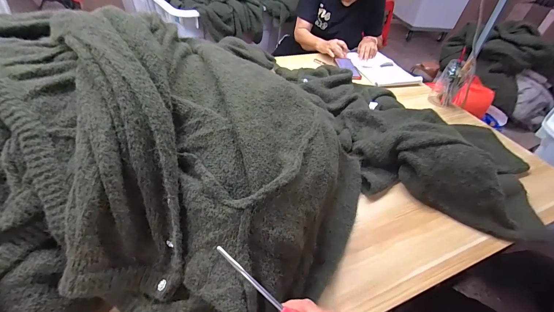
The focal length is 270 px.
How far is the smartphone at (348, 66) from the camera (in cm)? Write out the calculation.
Edges: (336, 58), (360, 79)
Actual size across the line of sight ≈ 13.3 cm
Size in pixels = √((360 − 336)² + (79 − 58)²) = 32 px
Depth = focal length × actual size / size in pixels = 270 × 13.3 / 32 = 112.2 cm
